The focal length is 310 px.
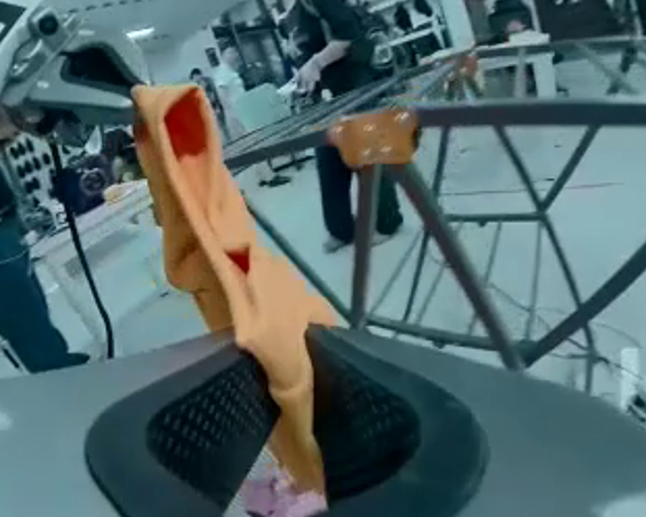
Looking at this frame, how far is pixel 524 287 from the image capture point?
3.702 ft

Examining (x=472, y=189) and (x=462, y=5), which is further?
(x=462, y=5)

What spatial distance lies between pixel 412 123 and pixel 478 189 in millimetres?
1770

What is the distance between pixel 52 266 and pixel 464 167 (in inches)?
94.95

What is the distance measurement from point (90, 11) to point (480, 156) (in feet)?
15.758

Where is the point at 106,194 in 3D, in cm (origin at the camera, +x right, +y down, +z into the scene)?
(-88.9, -22.6, 110.0)

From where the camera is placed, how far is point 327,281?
1.608 metres

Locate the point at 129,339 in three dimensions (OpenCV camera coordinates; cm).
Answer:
(-108.1, 51.3, 164.5)

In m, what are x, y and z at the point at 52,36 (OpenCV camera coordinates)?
(-0.228, -0.172, 0.161)

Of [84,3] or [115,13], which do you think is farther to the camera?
[115,13]

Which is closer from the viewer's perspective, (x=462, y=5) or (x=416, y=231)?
(x=416, y=231)

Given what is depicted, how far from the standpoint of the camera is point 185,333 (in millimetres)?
1573

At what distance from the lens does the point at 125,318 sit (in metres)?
1.845

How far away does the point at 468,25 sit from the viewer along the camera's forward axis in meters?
2.720

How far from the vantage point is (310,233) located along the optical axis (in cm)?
208.7

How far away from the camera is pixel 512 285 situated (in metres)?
1.164

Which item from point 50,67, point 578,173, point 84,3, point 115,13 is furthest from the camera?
point 115,13

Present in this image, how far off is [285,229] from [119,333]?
4.254 ft

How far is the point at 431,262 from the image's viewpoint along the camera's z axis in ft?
4.766

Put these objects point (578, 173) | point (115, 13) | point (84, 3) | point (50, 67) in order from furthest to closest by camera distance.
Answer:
point (115, 13), point (84, 3), point (578, 173), point (50, 67)

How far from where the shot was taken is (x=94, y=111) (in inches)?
7.28

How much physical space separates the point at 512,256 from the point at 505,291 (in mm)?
216

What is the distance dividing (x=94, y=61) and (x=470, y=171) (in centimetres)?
223.8
